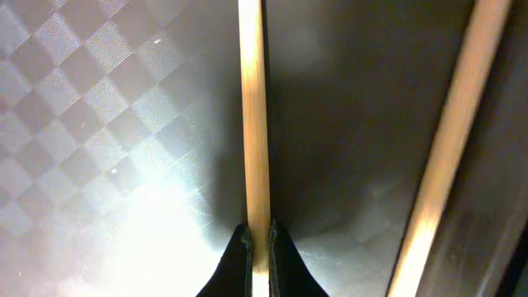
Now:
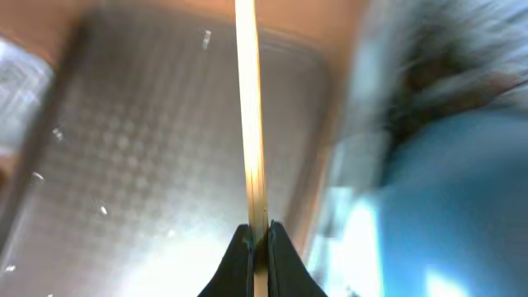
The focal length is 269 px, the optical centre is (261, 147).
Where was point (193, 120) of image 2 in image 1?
[109, 29]
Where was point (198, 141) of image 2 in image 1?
[139, 93]
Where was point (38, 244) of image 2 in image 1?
out of view
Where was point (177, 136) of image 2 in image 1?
[77, 86]
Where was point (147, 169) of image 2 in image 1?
[27, 186]
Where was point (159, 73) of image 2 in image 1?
out of view
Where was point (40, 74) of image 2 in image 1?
out of view
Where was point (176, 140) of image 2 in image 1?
[76, 99]
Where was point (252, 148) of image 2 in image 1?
moved
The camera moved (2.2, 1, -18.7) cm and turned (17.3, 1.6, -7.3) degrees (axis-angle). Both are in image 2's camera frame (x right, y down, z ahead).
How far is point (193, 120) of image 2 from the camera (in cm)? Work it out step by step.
Same point in image 1: (109, 29)
Lens distortion: small
Without the rotation = (109, 29) rotated by (-17.3, -1.6, 7.3) degrees = (123, 99)
Parallax in x = 123 - 193 = -70 px
Pixels from centre = 123 - 261 = -138 px
Depth = (focal length × move right - pixels from centre × move ahead) / parallax = (269 × 2.2 - (-138) × (-18.7)) / (-70) = (591.8 - 2580.6) / (-70) = -1988.8 / (-70) = 28.4 cm
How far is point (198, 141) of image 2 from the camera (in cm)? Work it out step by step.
Same point in image 1: (139, 93)
Lens distortion: small
Without the rotation = (139, 93) rotated by (-17.3, -1.6, 7.3) degrees = (135, 159)
Parallax in x = 135 - 198 = -63 px
Pixels from centre = 135 - 261 = -126 px
Depth = (focal length × move right - pixels from centre × move ahead) / parallax = (269 × 2.2 - (-126) × (-18.7)) / (-63) = (591.8 - 2356.2) / (-63) = -1764.4 / (-63) = 28.0 cm
